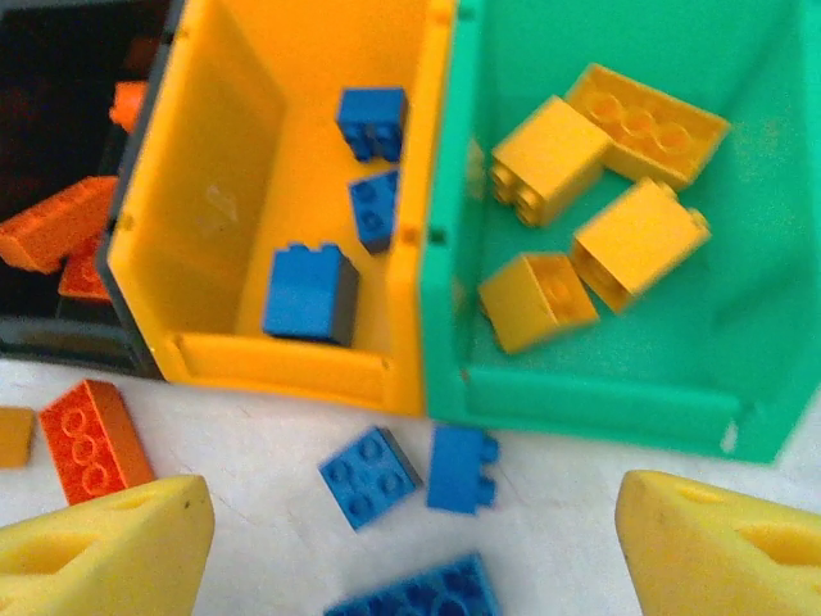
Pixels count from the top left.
Measured from the fingertips, the yellow-orange bin @ (218, 193) is 190 millimeters away.
In the photo, the black bin @ (51, 64) is found to the left of the gripper.
From the end effector fingertips to the smooth green bin @ (757, 347) it is 140 millimeters.
The image puts the black bin @ (51, 64) at a depth of 277 millimeters.
